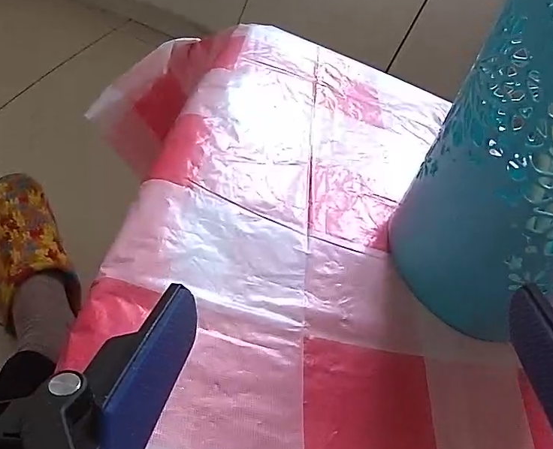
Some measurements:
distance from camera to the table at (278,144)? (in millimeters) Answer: roughly 254 mm
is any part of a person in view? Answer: Yes, a foot at the left.
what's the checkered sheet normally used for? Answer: It's normally used to cover a table and protect it from spills and dirt.
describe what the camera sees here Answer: A gripper is over a shiny red and white checkered cover with a teal container on it, and a foot in a patterned slipper is on the tiled floor at left.
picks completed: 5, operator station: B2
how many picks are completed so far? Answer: 5 picks are completed so far.
